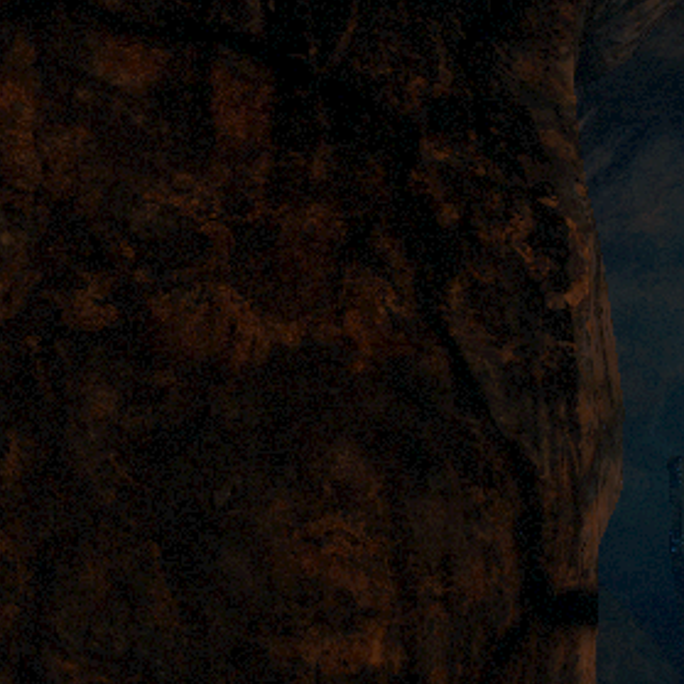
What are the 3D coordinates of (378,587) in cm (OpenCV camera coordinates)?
(7, 62, 227)

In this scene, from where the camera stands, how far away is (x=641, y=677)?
708 cm

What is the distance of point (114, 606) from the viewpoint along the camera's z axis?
7.63 ft

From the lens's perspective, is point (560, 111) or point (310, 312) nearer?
point (310, 312)

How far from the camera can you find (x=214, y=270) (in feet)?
7.75

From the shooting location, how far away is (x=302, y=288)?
2366 mm

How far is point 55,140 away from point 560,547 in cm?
192

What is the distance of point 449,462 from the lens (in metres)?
2.35

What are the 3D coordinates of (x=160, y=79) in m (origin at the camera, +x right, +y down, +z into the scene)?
(-0.56, -0.81, 2.26)

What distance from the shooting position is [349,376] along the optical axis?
7.65 feet

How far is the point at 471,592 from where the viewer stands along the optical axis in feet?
7.73

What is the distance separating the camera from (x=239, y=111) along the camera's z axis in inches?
91.7

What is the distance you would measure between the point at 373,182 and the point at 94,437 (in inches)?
45.1

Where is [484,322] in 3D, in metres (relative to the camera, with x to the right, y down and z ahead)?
(0.39, -0.08, 2.45)

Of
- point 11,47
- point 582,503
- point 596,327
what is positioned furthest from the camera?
point 596,327

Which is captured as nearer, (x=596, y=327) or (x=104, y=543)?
(x=104, y=543)

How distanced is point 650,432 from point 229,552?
1038 centimetres

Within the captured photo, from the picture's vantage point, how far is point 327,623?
2261 mm

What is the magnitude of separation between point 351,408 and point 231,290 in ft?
1.59

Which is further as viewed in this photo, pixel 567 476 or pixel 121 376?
pixel 567 476

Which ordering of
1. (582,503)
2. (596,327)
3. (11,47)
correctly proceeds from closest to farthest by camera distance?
(11,47) < (582,503) < (596,327)

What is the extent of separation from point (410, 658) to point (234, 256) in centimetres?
116

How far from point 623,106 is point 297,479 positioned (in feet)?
24.0
